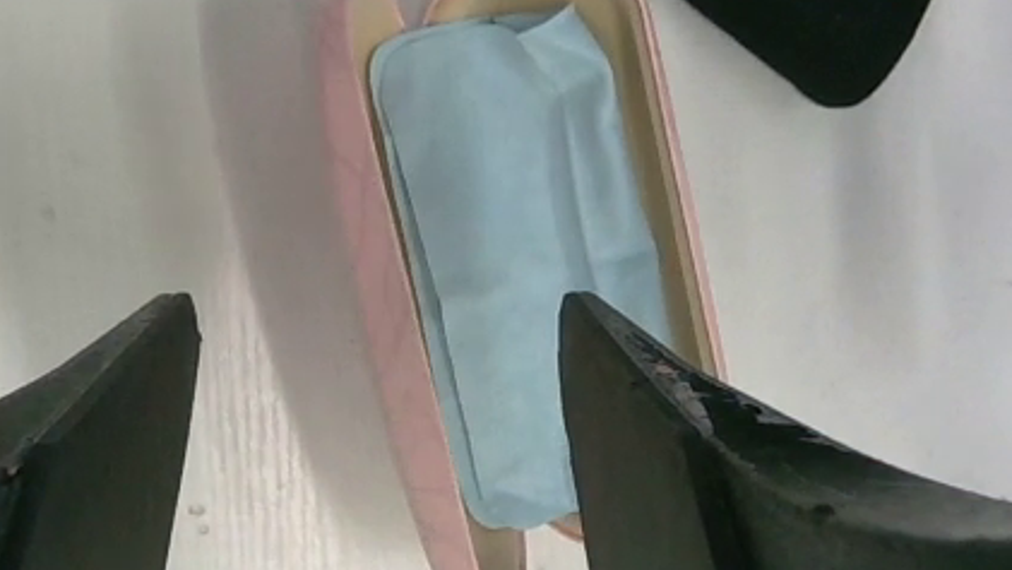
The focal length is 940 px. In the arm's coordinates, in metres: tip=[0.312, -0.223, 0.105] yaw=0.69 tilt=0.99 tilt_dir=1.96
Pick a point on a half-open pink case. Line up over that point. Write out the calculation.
Half-open pink case: pixel (368, 217)
Going straight down, the gripper lands at: (222, 287)
Error right in the image ≈ 0.017 m
Error up in the image ≈ 0.016 m
Image right, in the arm's axes = (cos(yaw), sin(yaw)) = (cos(0.69), sin(0.69)) = (0.771, 0.637)
Image up, in the arm's axes = (-sin(yaw), cos(yaw)) = (-0.637, 0.771)
Move = error right × image right + error up × image up = 0.017 × (0.771, 0.637) + 0.016 × (-0.637, 0.771) = (0.003, 0.023) m
Target = tip + move = (0.312, -0.223) + (0.003, 0.023) = (0.315, -0.200) m
Length of the move = √(0.003² + 0.023²) = 0.023 m
Lined up already (within 0.02 m)? 0.023 ≥ 0.02, so no
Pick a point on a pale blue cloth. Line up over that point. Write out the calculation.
Pale blue cloth: pixel (520, 208)
Going straight down, the gripper lands at: (222, 287)
Error right in the image ≈ 0.077 m
Error up in the image ≈ 0.019 m
Image right, in the arm's axes = (cos(yaw), sin(yaw)) = (cos(0.69), sin(0.69)) = (0.771, 0.637)
Image up, in the arm's axes = (-sin(yaw), cos(yaw)) = (-0.637, 0.771)
Move = error right × image right + error up × image up = 0.077 × (0.771, 0.637) + 0.019 × (-0.637, 0.771) = (0.047, 0.064) m
Target = tip + move = (0.312, -0.223) + (0.047, 0.064) = (0.359, -0.159) m
Length of the move = √(0.047² + 0.064²) = 0.079 m
Lined up already (within 0.02 m)? 0.079 ≥ 0.02, so no
